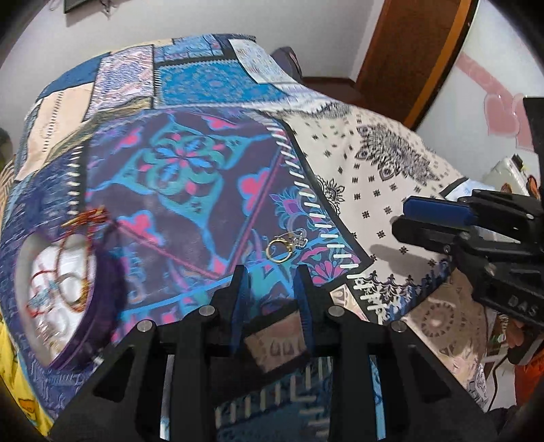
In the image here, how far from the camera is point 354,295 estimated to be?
14.1cm

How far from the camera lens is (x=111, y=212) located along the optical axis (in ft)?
0.41

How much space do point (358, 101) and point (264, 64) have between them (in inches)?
59.44

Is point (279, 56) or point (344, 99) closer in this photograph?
point (279, 56)

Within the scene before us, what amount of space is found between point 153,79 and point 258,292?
1.649ft

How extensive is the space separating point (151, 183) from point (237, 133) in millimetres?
90

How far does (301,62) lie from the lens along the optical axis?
1.35 meters

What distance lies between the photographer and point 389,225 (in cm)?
15.4

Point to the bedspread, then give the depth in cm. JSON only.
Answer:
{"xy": [391, 163], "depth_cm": 17.2}

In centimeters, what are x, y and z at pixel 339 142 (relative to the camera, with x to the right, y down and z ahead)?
(6.9, -7.9, 20.0)

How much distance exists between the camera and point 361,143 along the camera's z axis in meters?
0.20

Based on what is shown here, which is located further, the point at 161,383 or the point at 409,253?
the point at 409,253

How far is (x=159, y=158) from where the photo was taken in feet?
0.48

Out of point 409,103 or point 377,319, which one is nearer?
point 377,319

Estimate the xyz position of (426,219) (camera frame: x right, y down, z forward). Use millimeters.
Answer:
(91, 0, 101)

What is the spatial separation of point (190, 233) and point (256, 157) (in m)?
0.08

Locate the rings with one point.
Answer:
(284, 247)

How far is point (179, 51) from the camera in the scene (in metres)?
0.39

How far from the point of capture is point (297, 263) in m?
0.15
